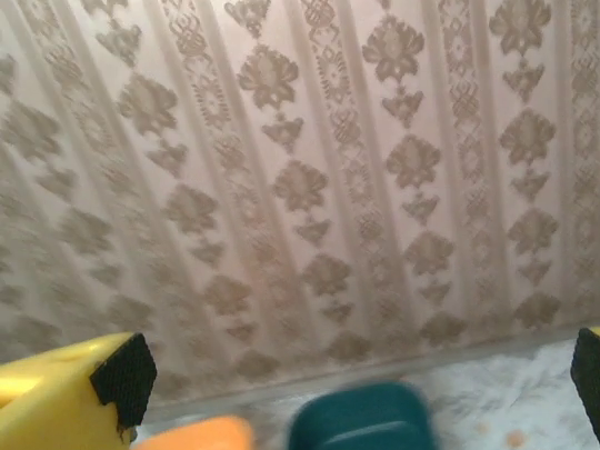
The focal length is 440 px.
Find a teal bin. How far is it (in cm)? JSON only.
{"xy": [381, 417], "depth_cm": 52.3}
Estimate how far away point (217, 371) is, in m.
0.646
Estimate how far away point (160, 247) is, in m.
0.558
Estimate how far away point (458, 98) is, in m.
0.499
